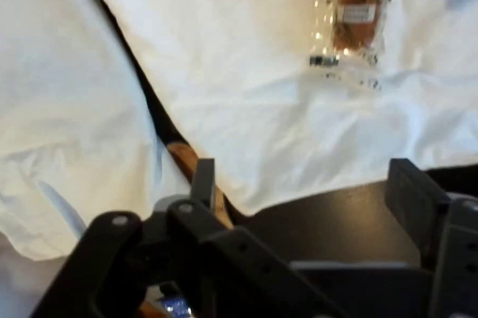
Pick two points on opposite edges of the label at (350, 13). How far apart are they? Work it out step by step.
Real size ≈ 2.1 cm
Edge pixels: (338, 13), (374, 13)
Apparent size = 374 - 338 = 36 px
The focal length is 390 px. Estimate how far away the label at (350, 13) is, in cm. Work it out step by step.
Depth = focal length * real size / apparent size = 390 * 2.1 / 36 = 22.8 cm
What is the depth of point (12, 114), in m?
0.327
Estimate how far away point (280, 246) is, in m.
0.415
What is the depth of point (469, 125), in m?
0.269
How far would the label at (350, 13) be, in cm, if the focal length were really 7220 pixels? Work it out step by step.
Depth = focal length * real size / apparent size = 7220 * 2.1 / 36 = 421.2 cm
